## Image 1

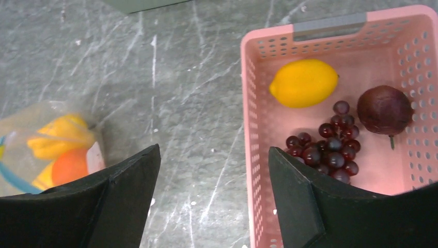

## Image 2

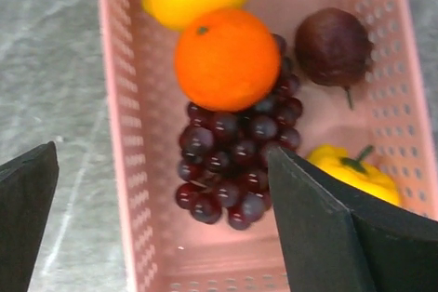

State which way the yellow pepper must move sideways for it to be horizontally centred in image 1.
right
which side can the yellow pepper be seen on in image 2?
right
